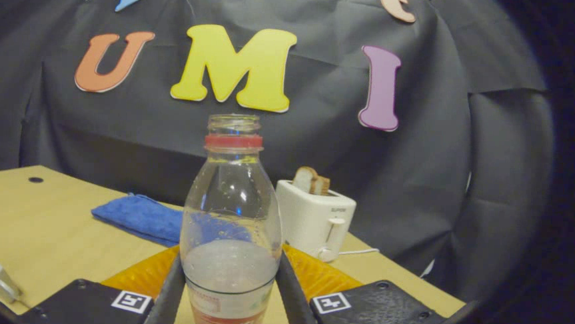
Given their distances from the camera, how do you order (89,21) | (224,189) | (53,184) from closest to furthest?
(224,189) → (53,184) → (89,21)

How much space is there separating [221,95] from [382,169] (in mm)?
537

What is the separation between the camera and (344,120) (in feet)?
1.939

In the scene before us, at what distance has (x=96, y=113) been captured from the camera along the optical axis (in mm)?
530

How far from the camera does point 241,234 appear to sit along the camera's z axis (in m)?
0.100

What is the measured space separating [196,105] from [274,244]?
57.8 cm

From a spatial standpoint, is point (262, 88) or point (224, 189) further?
point (262, 88)

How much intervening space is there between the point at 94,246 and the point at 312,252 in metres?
0.417

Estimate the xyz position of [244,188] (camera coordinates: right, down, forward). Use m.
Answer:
(-0.021, 0.015, 0.105)

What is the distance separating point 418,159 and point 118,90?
1.038 meters

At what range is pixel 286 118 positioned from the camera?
0.589 meters

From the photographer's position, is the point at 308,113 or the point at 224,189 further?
the point at 308,113

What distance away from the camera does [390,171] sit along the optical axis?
1.994 feet

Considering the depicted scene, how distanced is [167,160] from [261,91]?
0.361m

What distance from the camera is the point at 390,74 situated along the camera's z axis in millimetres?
562

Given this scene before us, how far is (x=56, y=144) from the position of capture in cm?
50.5

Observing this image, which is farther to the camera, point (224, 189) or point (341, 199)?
point (341, 199)

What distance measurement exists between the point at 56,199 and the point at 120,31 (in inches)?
32.56

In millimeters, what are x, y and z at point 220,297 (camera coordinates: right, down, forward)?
(-31, 87, 94)

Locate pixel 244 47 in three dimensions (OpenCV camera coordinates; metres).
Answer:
(-0.113, -0.408, 0.580)

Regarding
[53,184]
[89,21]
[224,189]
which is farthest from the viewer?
[89,21]

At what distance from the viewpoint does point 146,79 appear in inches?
21.98

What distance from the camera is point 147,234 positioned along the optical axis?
0.330m
